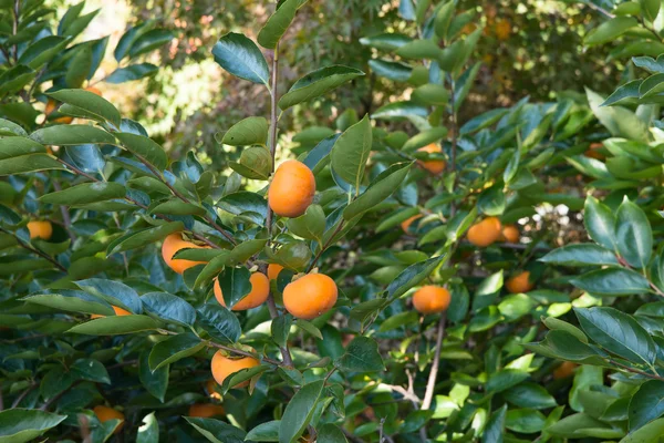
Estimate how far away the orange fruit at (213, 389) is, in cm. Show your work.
Opposite edges: (210, 379), (218, 400)
Actual size ≈ 3.8 cm
Size in the image = √((218 − 210)² + (400 − 379)²) = 22 px
Focal length ≈ 840 px
Depth = focal length × actual size ÷ size in the image = 840 × 3.8 ÷ 22 = 145.1 cm
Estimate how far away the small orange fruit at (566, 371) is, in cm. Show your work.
Opposite edges: (556, 379), (573, 362)
Actual size ≈ 4.4 cm
Size in the image = √((573 − 556)² + (379 − 362)²) = 24 px
Depth = focal length × actual size ÷ size in the image = 840 × 4.4 ÷ 24 = 154.0 cm
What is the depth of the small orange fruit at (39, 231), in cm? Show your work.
Opposite edges: (27, 229), (52, 229)
Actual size ≈ 4.6 cm
Size in the image = 52 − 27 = 25 px
Depth = focal length × actual size ÷ size in the image = 840 × 4.6 ÷ 25 = 154.6 cm
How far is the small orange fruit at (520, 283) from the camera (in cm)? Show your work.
Opposite edges: (505, 284), (532, 284)
Actual size ≈ 5.3 cm
Size in the image = 532 − 505 = 27 px
Depth = focal length × actual size ÷ size in the image = 840 × 5.3 ÷ 27 = 164.9 cm
